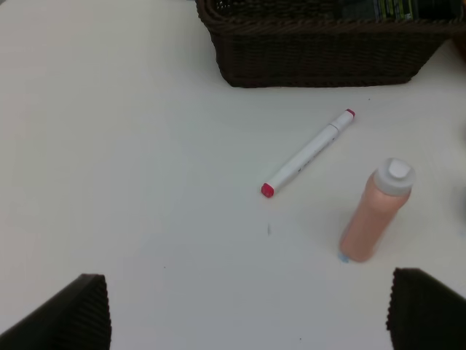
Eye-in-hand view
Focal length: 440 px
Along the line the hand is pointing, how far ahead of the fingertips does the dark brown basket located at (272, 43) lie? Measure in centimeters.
35.8 centimeters

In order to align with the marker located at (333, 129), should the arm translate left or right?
right

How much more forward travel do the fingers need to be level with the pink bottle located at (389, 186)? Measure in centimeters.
19.8 centimeters

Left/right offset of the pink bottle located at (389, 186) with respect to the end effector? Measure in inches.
right by 4.4 inches

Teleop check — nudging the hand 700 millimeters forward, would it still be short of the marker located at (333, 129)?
nope

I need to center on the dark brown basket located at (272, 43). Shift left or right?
right

